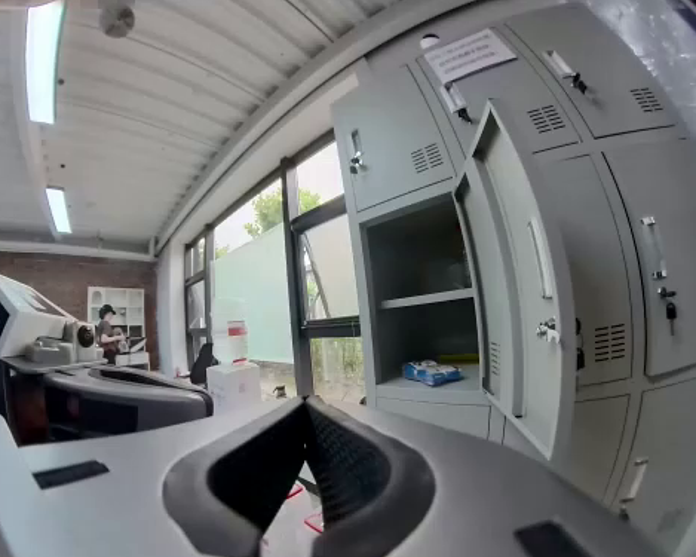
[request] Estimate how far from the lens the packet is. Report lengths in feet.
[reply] 1.6
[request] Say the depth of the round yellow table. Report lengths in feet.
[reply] can't see any round yellow table
